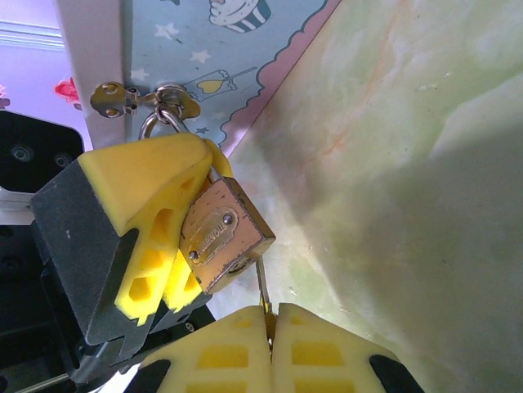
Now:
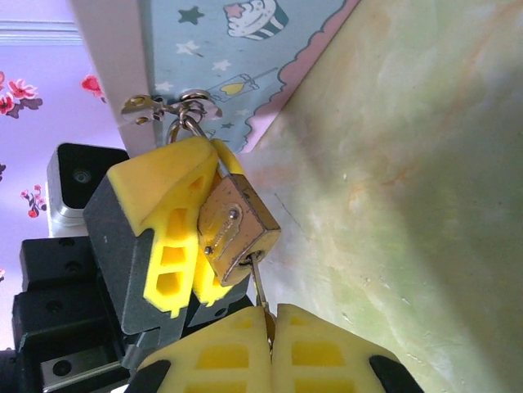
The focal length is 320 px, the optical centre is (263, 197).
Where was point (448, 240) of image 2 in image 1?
[370, 190]
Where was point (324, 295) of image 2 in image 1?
[274, 273]
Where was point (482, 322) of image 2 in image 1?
[394, 257]
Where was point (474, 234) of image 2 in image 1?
[388, 180]
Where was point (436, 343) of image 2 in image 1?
[362, 289]
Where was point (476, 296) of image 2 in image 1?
[390, 235]
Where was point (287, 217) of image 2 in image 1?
hidden
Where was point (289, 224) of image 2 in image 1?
hidden
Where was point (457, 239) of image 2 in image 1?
[377, 188]
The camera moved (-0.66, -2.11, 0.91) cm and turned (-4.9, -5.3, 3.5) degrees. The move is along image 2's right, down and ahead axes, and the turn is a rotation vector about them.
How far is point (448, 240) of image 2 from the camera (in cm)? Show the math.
Match in image 1: (370, 190)
Lens distortion: small
Without the rotation = (370, 190) rotated by (4.9, 5.3, -3.5) degrees = (403, 154)
Parallax in y = 154 - 240 = -86 px
Pixels from centre = 154 - 197 = -43 px
Depth = (focal length × move down - pixels from centre × move ahead) / parallax = (320 × (-2.11) - (-43) × 0.91) / (-86) = (-675.2 - (-39.13)) / (-86) = -636.07 / (-86) = 7.4 cm
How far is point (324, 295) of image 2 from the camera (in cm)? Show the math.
Match in image 1: (274, 273)
Lens distortion: small
Without the rotation = (274, 273) rotated by (4.9, 5.3, -3.5) degrees = (307, 243)
Parallax in y = 243 - 295 = -52 px
Pixels from centre = 243 - 197 = 46 px
Depth = (focal length × move down - pixels from centre × move ahead) / parallax = (320 × (-2.11) - 46 × 0.91) / (-52) = (-675.2 - 41.86) / (-52) = -717.06 / (-52) = 13.8 cm
